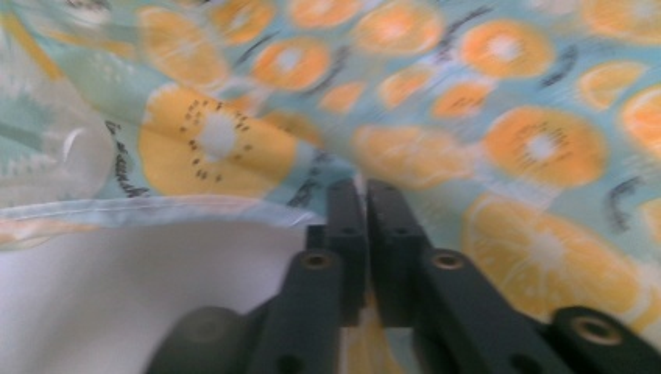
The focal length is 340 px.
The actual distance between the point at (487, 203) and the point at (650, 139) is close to 7.7 centimetres.
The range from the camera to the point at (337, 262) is 7.2 centimetres.
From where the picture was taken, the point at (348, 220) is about 8.9 centimetres away.
